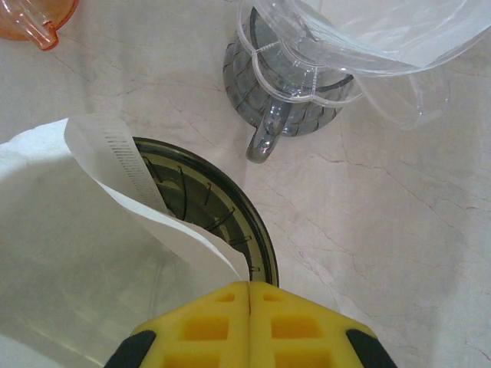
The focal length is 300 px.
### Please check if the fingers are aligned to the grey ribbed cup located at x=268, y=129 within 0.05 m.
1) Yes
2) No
1

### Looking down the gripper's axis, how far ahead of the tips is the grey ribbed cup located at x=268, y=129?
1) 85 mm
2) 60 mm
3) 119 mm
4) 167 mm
3

